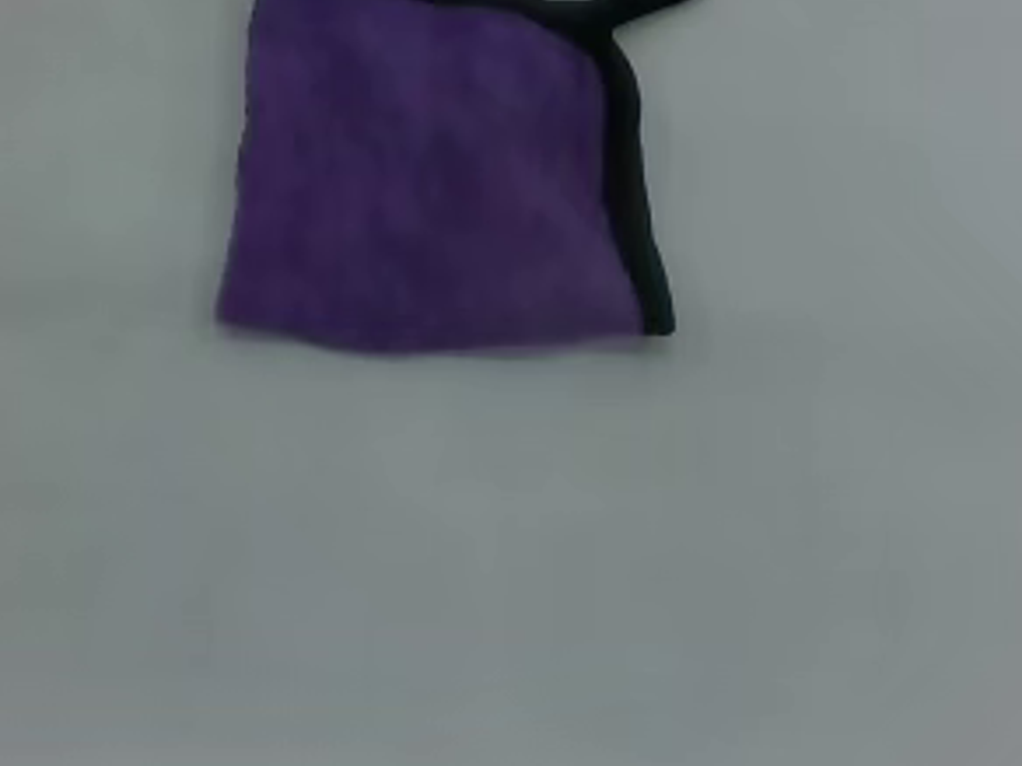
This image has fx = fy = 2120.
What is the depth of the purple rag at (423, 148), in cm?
56.7
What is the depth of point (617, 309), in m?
0.546
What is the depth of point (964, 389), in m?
0.540
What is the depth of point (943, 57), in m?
0.594
